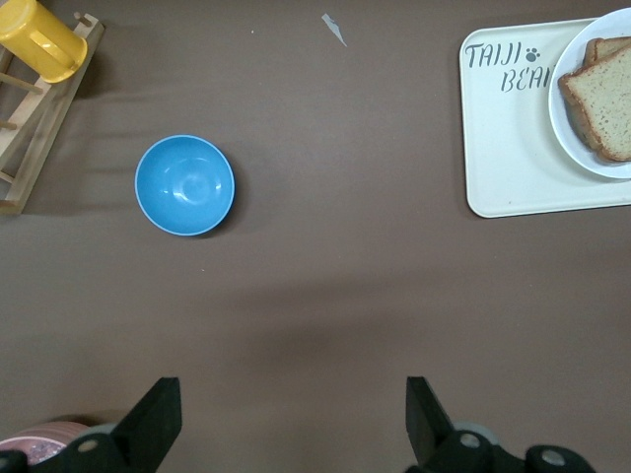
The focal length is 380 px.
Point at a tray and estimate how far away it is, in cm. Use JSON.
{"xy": [520, 171], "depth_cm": 55.9}
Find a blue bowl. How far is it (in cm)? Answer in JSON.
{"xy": [184, 179], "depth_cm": 55.0}
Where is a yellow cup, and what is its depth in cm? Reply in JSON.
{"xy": [34, 34], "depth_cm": 43.8}
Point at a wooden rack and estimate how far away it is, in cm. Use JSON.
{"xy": [42, 110], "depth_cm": 51.4}
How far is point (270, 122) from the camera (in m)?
0.55
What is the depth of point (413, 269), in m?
0.57
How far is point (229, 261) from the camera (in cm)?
57.6
